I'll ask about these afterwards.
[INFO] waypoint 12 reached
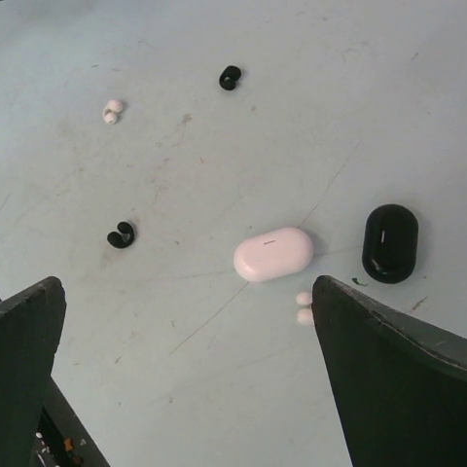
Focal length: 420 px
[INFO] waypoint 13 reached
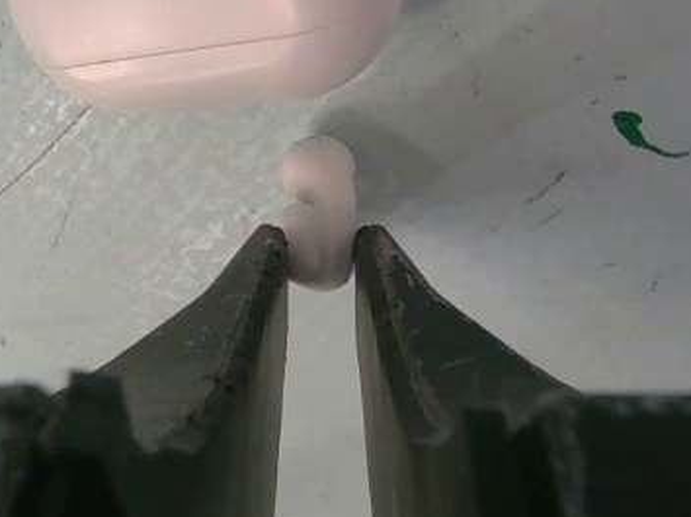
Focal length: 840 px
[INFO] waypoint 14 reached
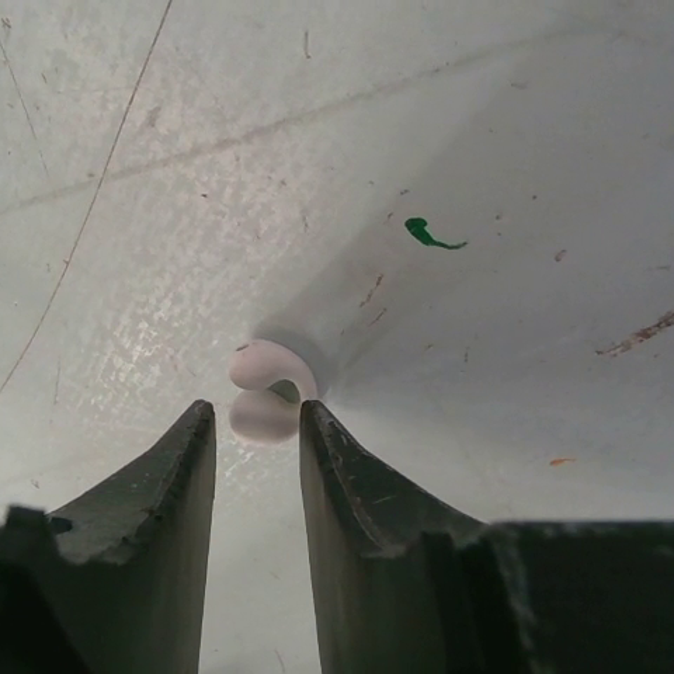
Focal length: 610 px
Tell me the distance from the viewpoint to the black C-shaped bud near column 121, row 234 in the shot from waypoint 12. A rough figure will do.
41 cm
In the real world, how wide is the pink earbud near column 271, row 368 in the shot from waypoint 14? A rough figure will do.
2 cm
